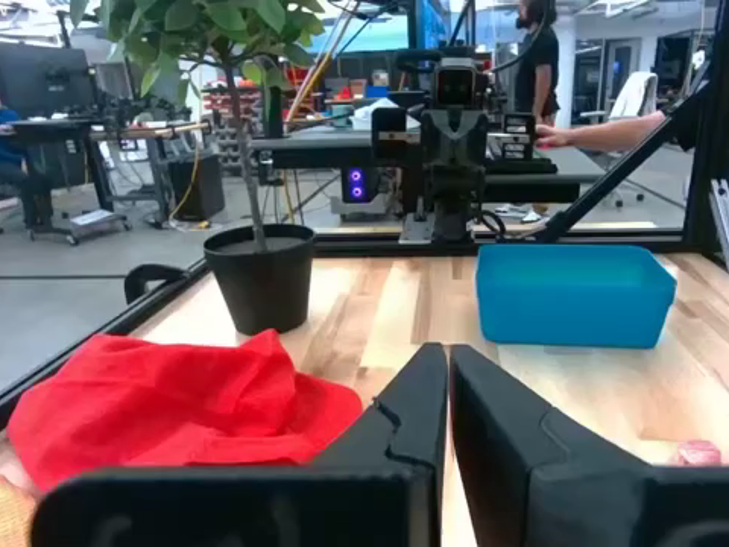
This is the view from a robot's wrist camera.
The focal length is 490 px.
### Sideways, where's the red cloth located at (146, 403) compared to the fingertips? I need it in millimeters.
188 millimeters to the left

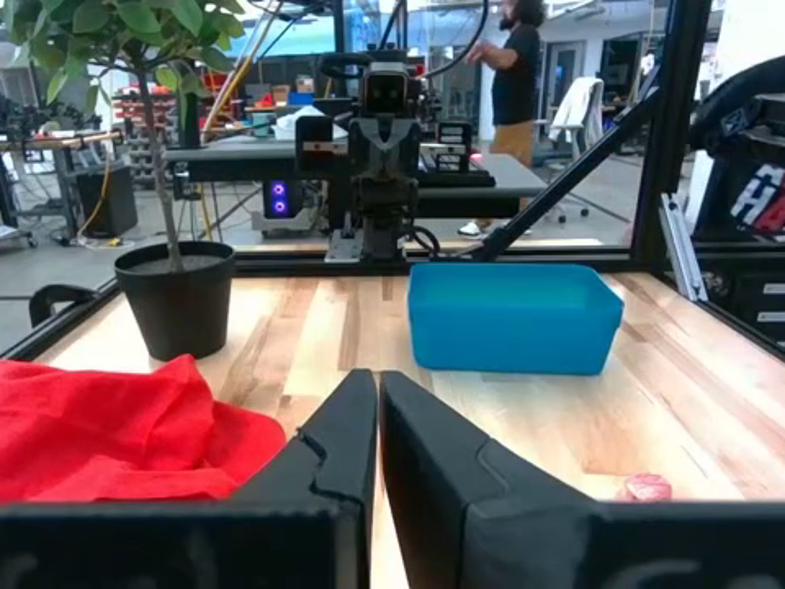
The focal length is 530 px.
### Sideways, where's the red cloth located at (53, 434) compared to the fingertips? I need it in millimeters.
188 millimeters to the left

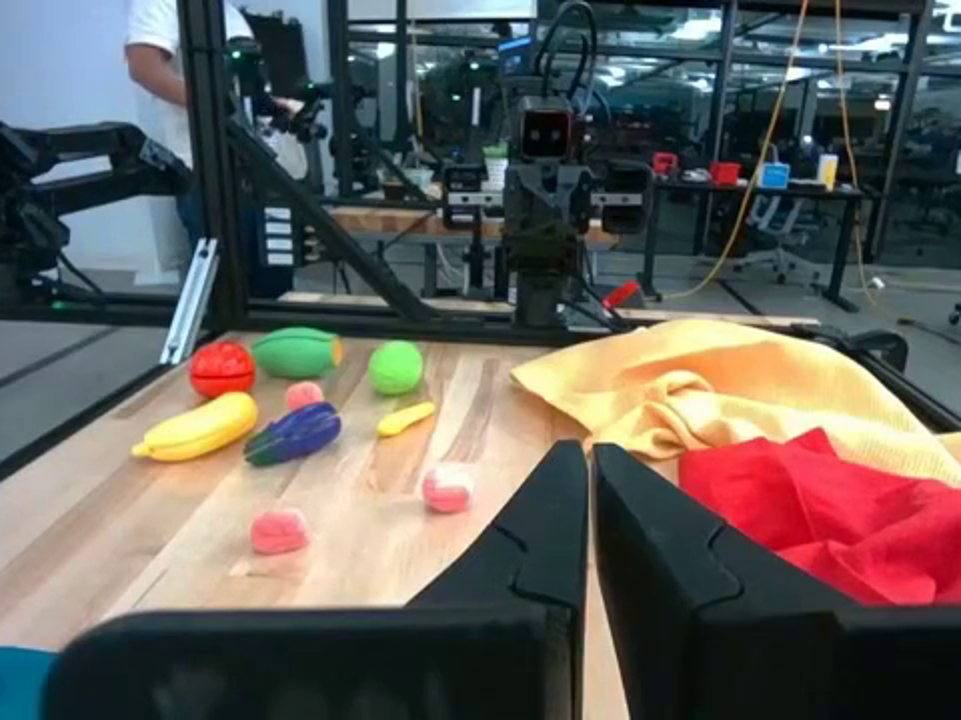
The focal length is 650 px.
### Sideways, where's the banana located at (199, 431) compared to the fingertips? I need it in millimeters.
256 millimeters to the left

